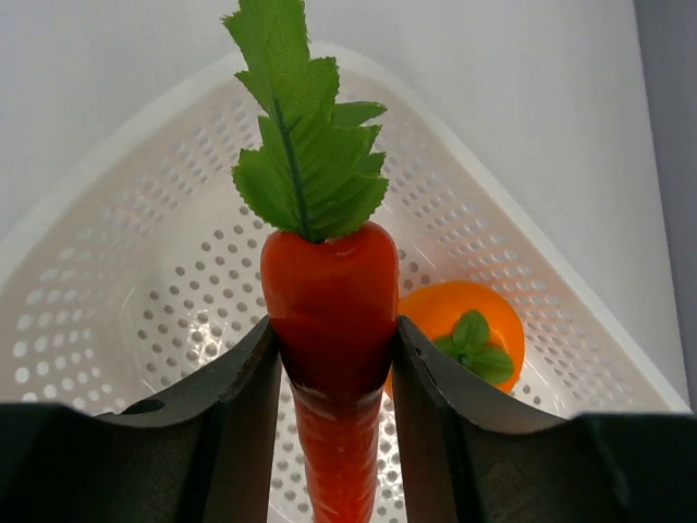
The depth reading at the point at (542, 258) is 21.1 cm.
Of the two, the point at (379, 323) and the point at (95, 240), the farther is the point at (95, 240).
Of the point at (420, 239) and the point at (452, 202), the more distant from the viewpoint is the point at (420, 239).
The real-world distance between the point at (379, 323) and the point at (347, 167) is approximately 4.6 cm.
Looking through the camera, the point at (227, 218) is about 26.1 cm away.
